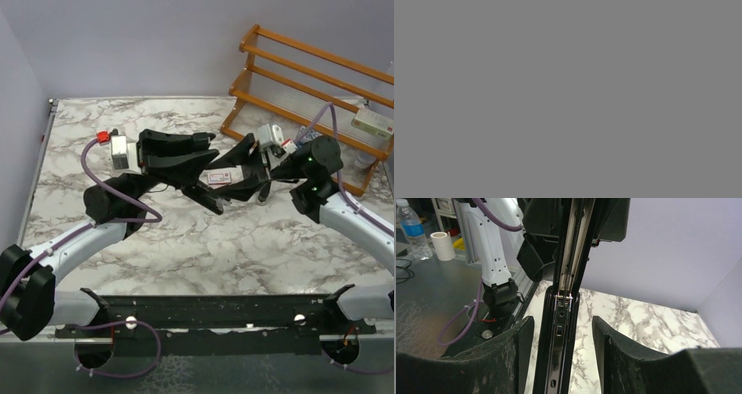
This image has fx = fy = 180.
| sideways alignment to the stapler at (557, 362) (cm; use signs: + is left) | 0.5 |
